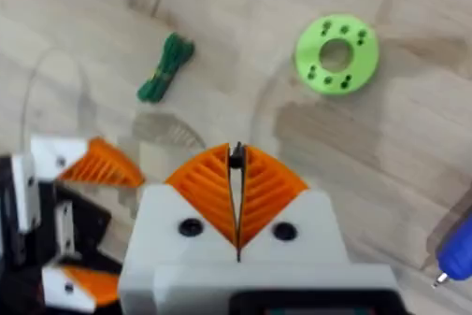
Input: I'm wondering whether the lime-green disc is less wide than 5 cm.
Output: no
